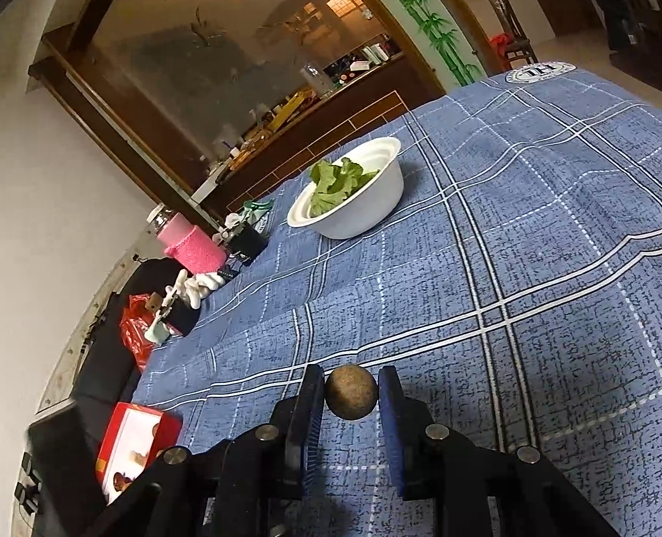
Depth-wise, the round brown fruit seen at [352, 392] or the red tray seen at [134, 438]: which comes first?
That's the round brown fruit.
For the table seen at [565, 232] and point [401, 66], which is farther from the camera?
I'd go with point [401, 66].
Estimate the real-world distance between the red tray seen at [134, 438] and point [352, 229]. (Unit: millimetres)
Close to 453 millimetres.
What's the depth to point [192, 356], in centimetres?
About 41.4 centimetres from the camera.
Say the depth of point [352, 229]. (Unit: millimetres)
Estimated at 306 millimetres.
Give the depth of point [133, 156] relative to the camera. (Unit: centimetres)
Maybe 143.7 centimetres.
